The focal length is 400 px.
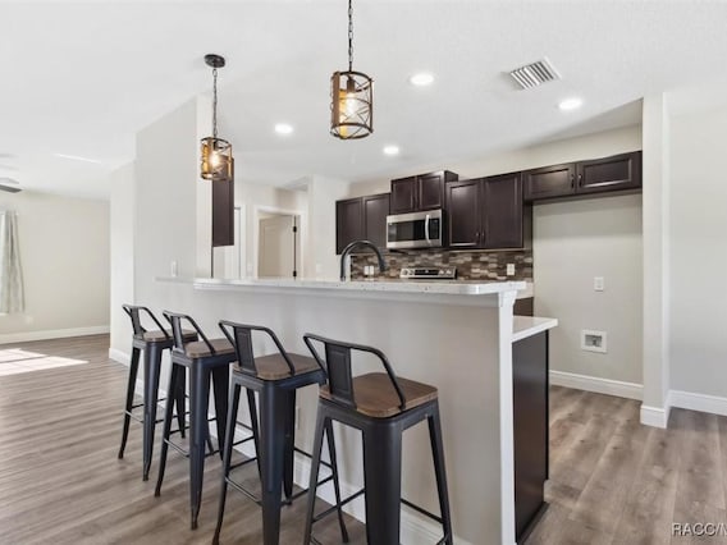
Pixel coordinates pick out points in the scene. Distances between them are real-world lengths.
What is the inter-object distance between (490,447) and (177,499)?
164 centimetres

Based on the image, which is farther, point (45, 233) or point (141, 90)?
point (45, 233)

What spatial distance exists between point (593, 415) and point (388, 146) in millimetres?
3121

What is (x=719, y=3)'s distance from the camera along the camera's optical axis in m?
1.94

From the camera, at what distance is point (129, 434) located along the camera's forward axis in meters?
2.88

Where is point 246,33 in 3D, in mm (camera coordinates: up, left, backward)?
(1312, 644, -2187)

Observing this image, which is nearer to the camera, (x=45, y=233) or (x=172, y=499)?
(x=172, y=499)

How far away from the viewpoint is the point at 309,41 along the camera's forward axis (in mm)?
2253

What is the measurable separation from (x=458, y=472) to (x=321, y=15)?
87.2 inches

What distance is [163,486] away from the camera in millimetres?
2194

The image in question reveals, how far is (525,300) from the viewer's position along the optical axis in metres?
4.05

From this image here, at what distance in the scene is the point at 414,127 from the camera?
3.68 m

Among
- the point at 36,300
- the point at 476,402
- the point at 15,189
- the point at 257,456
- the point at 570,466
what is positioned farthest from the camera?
the point at 36,300

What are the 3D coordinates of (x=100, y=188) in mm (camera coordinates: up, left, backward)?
(1357, 4253, -6397)

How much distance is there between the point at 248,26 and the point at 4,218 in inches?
260

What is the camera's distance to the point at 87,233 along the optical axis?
7.25 meters

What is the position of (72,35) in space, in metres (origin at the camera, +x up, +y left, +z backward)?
(1.33, 1.63, -2.21)

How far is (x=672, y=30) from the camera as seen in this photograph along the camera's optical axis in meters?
2.15

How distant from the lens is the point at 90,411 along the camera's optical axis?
3.34 metres

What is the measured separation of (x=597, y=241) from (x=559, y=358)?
48.4 inches

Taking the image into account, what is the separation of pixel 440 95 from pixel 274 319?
2049mm

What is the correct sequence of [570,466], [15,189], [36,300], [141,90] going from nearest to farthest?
[570,466] < [141,90] < [15,189] < [36,300]

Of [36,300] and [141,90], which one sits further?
[36,300]
